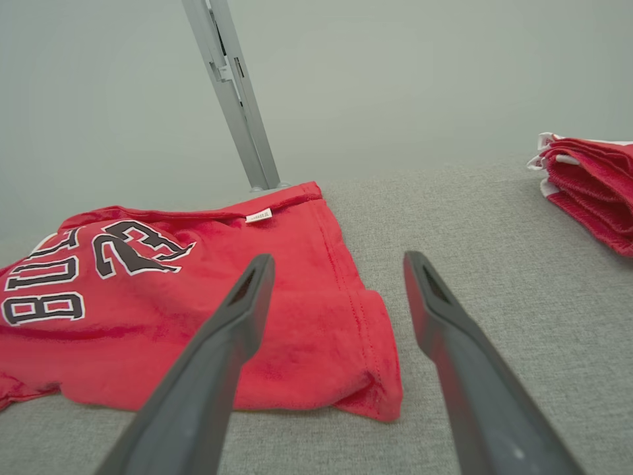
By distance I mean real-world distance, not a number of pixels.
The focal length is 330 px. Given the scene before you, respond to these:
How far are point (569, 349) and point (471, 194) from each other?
0.567 ft

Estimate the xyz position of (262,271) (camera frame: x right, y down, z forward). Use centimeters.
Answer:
(-1.6, 1.0, 9.8)

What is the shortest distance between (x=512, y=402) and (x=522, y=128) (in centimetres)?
71.1

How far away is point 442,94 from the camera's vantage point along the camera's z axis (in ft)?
1.971

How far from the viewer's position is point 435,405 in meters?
0.162

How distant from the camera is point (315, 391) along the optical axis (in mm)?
171

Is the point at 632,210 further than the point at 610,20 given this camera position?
No

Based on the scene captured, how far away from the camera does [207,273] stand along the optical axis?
0.266 metres

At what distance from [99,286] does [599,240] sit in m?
0.376

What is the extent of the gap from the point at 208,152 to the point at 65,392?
0.596 metres

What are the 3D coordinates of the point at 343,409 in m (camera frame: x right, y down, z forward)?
(0.014, 0.090, 0.169)

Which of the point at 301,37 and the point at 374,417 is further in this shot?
the point at 301,37

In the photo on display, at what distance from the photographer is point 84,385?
21.0 cm

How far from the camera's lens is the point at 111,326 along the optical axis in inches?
9.39

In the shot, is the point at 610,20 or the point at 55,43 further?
the point at 55,43

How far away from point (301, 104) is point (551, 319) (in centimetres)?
57.8

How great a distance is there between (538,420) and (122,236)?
307mm

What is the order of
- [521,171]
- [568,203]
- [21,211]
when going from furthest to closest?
[21,211], [521,171], [568,203]

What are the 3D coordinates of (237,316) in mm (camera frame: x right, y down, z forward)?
(-20, 20, 82)

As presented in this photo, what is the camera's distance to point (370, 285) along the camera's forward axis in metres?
0.233

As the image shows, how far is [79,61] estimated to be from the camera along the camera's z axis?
0.635 metres

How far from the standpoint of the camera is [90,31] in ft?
1.981

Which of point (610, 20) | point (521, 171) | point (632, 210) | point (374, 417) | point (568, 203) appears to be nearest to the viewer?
point (374, 417)
